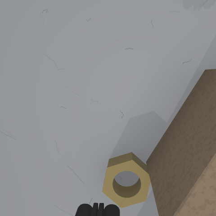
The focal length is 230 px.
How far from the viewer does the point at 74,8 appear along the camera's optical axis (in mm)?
168

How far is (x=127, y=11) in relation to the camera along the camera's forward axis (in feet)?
0.54

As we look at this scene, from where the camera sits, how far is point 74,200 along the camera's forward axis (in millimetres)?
188

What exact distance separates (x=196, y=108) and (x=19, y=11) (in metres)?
0.14

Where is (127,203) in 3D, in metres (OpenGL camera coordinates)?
(0.014, -0.068, -0.167)

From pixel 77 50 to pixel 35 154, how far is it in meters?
0.09

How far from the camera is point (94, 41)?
17.0 centimetres

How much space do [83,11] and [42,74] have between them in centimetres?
5.4

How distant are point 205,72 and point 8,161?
163 millimetres

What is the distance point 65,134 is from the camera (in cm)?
18.1

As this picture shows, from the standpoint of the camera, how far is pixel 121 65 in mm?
171

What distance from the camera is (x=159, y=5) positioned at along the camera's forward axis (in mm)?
163

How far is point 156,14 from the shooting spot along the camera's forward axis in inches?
6.45

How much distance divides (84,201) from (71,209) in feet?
0.04

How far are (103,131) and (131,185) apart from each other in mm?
48

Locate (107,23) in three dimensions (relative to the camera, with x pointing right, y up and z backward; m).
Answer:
(0.000, 0.060, -0.167)

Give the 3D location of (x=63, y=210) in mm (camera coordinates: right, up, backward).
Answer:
(-36, -82, -190)

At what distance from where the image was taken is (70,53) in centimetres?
17.2
